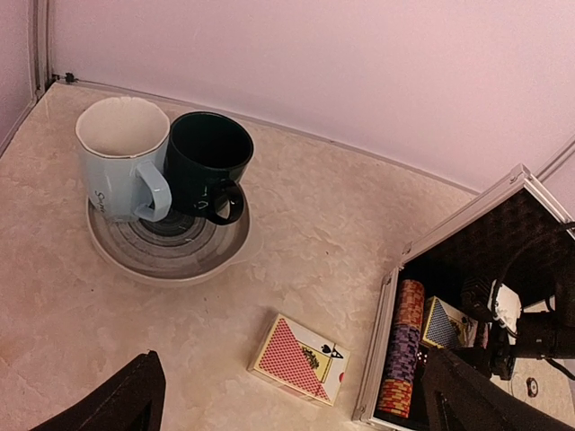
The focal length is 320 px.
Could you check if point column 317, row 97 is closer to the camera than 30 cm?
no
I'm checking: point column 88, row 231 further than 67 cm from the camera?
no
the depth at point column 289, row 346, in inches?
Point column 289, row 346 is at a depth of 12 in.
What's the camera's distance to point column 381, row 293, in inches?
Point column 381, row 293 sits 16 in from the camera.
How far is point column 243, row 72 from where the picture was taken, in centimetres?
From the lens, point column 243, row 72 is about 46 cm away.
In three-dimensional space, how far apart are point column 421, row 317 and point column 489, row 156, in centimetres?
The segment joining point column 421, row 317 and point column 489, row 156 has a length of 49 cm.
